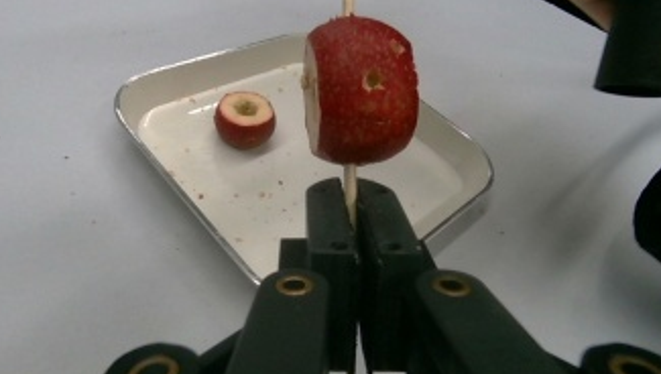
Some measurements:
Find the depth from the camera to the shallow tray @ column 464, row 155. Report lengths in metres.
Approximately 0.246 m.
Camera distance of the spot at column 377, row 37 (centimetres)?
Its depth is about 7.4 cm.
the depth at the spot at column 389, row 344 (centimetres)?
7.6 cm, roughly.
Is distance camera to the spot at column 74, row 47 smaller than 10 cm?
Nope.
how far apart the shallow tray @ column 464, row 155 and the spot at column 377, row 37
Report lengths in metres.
About 0.184 m.
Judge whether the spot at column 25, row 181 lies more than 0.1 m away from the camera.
Yep.
